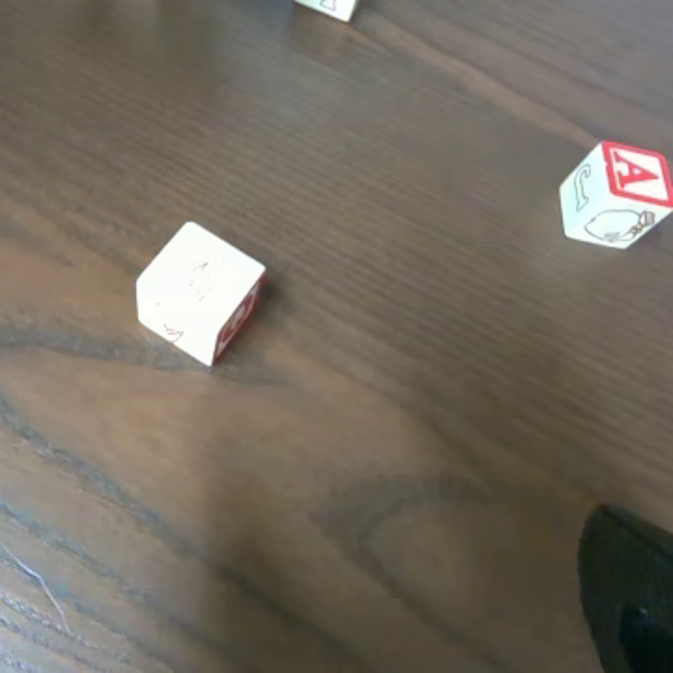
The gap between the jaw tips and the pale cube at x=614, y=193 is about 21.7cm.
